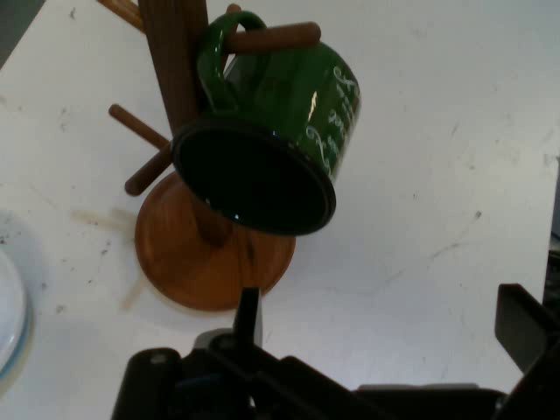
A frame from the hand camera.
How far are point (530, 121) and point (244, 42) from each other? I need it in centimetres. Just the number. 42.5
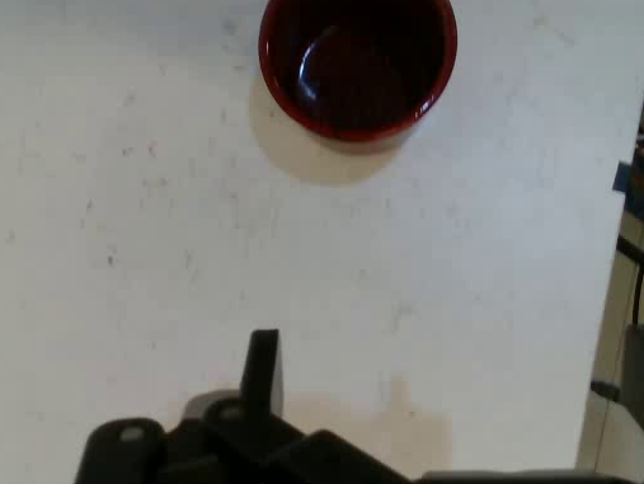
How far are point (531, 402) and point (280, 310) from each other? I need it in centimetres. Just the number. 16.0
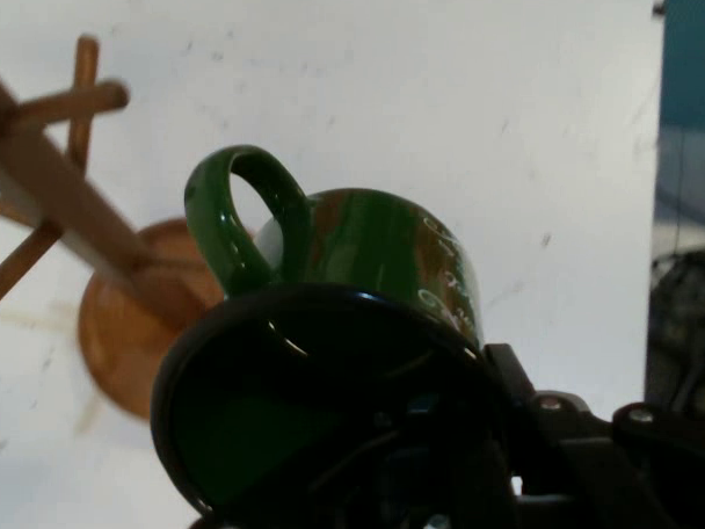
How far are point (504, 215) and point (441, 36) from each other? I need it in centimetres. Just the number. 16.0
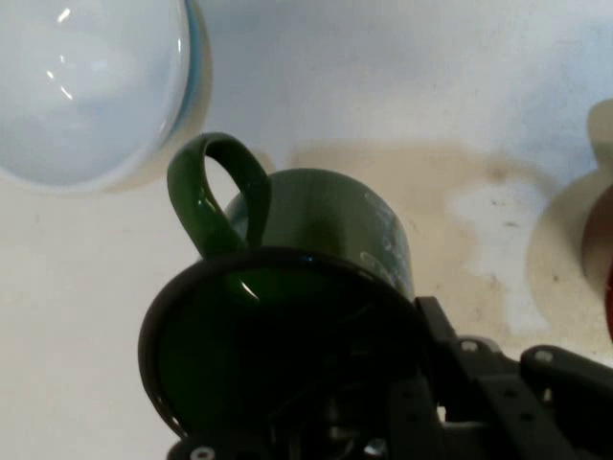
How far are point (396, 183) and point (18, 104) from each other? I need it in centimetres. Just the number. 22.3
